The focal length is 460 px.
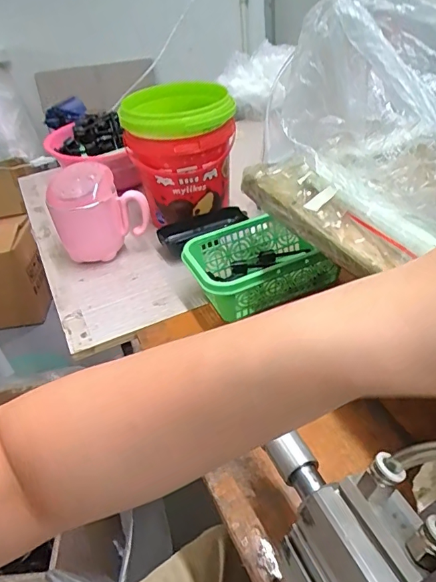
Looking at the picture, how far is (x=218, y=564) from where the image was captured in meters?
0.437

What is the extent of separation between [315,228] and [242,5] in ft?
5.115

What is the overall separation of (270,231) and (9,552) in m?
0.369

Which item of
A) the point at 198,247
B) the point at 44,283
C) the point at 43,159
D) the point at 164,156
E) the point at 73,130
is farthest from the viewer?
the point at 44,283

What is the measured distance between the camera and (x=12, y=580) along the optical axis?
53.0cm

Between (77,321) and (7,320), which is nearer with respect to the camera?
(77,321)

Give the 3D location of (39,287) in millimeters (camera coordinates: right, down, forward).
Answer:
(-604, -12, 1544)

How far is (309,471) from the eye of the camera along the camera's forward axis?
249mm

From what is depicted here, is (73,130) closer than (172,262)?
No

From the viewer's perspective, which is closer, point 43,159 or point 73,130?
point 73,130

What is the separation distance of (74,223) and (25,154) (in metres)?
1.111

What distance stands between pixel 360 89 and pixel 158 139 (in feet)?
0.802

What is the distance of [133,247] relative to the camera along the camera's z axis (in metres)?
0.578

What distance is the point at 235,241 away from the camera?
0.487 meters

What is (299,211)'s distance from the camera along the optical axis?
0.336 metres

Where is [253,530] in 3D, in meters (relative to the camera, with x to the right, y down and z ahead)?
(0.023, 0.154, 0.295)

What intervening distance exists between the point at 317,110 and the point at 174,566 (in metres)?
0.425

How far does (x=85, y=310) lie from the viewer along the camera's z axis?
0.490m

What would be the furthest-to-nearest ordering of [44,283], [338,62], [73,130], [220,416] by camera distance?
[44,283] > [73,130] > [338,62] > [220,416]

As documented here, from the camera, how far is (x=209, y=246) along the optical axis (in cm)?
47.6

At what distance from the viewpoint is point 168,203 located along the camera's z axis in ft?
1.853

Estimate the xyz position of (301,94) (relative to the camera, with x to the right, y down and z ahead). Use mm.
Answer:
(57, -134, 313)

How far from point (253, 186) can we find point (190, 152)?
5.87 inches
